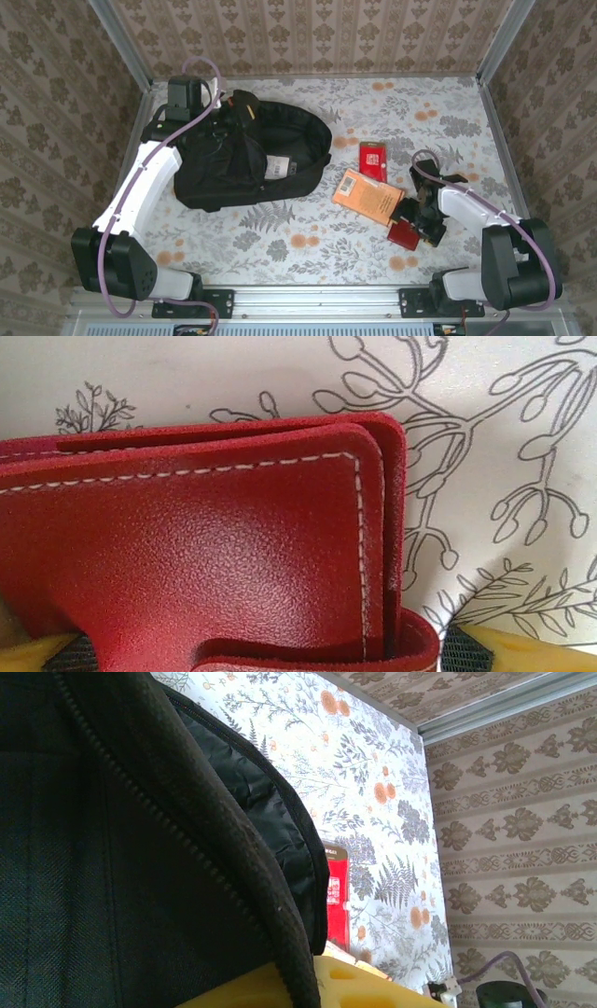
* **gripper centering move for the pencil case at column 184, row 554:** Left 1.4 cm; up 3.2 cm
